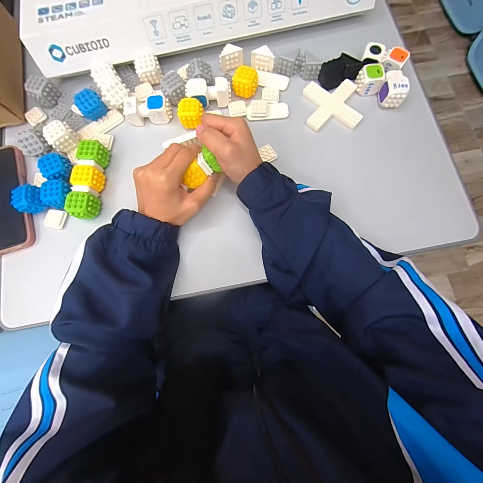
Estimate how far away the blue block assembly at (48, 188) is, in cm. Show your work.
Edge pixels: (42, 155), (42, 212)
Physical size ≈ 8.2 cm
Apparent size = 212 - 155 = 57 px
Focal length ≈ 240 px
Depth = focal length * physical size / apparent size = 240 * 8.2 / 57 = 34.5 cm
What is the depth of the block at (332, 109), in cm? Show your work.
Edge pixels: (307, 118), (362, 118)
Physical size ≈ 8.9 cm
Apparent size = 362 - 307 = 55 px
Depth = focal length * physical size / apparent size = 240 * 8.9 / 55 = 38.8 cm
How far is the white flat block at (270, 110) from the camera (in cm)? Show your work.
Edge pixels: (245, 111), (288, 108)
Physical size ≈ 6.9 cm
Apparent size = sqrt((288 - 245)^2 + (111 - 108)^2) = 43 px
Depth = focal length * physical size / apparent size = 240 * 6.9 / 43 = 38.5 cm
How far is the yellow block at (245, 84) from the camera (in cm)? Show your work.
Edge pixels: (245, 65), (245, 99)
Physical size ≈ 5.3 cm
Apparent size = 99 - 65 = 34 px
Depth = focal length * physical size / apparent size = 240 * 5.3 / 34 = 37.4 cm
